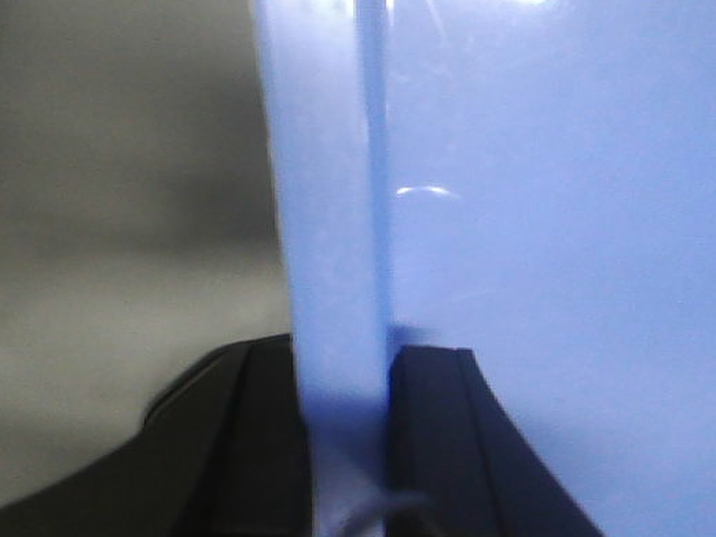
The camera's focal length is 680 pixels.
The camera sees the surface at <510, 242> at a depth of 0.137 meters.
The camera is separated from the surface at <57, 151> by 0.947 meters.
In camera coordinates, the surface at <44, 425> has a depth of 1.043 meters.
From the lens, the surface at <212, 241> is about 0.989 meters away.
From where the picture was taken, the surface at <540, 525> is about 0.074 meters away.
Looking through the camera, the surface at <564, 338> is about 0.148 meters away.
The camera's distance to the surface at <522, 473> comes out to 0.083 meters.
